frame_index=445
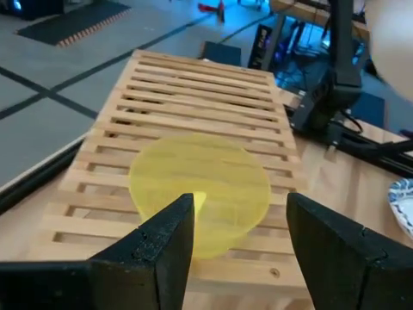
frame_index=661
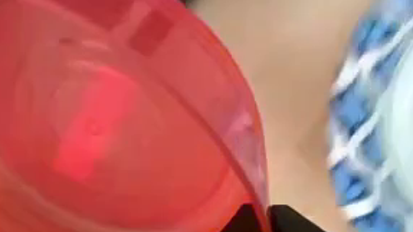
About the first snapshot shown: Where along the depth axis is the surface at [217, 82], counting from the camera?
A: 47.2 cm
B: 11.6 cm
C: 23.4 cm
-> A
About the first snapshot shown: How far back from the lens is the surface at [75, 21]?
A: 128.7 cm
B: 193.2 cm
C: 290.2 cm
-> C
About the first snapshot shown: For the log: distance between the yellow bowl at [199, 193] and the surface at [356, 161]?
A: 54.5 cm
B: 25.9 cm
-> A
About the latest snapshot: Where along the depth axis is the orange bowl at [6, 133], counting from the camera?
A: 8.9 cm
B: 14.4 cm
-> B
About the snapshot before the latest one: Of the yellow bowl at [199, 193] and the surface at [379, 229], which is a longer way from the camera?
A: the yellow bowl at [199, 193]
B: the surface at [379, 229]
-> B
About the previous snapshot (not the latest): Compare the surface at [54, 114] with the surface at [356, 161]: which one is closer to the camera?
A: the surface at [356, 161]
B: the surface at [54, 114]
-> A
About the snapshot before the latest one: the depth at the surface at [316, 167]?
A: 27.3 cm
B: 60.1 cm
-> B
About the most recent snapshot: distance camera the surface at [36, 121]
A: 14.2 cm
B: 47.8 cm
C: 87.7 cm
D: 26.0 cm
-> A
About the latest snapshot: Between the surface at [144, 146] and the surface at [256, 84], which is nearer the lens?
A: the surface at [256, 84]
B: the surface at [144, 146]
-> B
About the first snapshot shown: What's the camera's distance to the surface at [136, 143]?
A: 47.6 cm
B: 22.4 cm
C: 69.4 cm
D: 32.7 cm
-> D
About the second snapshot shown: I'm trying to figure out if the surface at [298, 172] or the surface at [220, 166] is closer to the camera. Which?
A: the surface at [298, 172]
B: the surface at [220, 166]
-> B
